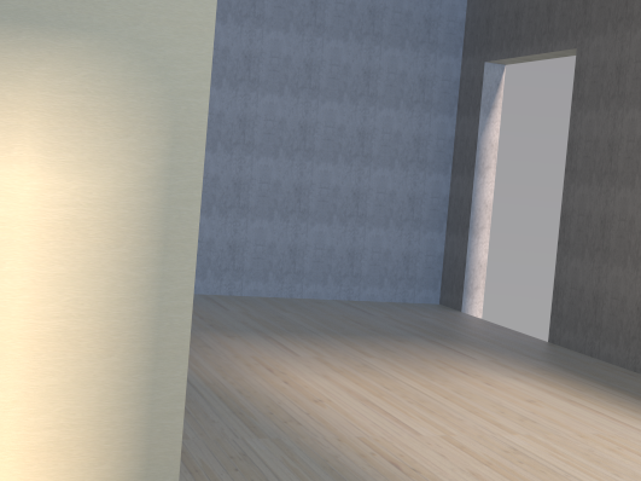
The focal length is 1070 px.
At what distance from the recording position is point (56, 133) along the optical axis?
3027 millimetres

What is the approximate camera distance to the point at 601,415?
5.06 m

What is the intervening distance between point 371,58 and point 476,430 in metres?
4.87

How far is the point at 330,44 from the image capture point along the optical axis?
871 centimetres

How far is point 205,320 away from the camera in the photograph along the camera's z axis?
7165 mm

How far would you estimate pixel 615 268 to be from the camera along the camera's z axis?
6666 mm

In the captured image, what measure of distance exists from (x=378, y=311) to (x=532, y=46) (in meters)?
2.35

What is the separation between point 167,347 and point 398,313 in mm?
5275

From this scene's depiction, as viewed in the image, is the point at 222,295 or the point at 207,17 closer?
the point at 207,17

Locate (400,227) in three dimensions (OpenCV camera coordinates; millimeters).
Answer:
(675, -107, 9029)

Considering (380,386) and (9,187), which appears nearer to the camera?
(9,187)

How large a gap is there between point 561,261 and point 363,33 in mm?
2708

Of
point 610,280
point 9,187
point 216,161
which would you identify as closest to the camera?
point 9,187

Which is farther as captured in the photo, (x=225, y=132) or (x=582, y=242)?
(x=225, y=132)

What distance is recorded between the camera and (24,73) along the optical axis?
299 centimetres

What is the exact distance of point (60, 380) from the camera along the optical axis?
10.1 ft

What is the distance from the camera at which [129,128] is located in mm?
3085

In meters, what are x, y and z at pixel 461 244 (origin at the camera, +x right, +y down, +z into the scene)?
(1.18, 0.04, 8.84)

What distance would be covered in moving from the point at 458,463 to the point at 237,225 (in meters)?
4.85

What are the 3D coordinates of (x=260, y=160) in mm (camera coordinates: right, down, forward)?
(-473, -639, 8611)

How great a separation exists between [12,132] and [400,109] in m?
6.18

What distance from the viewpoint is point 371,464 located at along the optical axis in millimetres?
3905

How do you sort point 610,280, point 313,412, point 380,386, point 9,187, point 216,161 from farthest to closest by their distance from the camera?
point 216,161 > point 610,280 > point 380,386 > point 313,412 > point 9,187
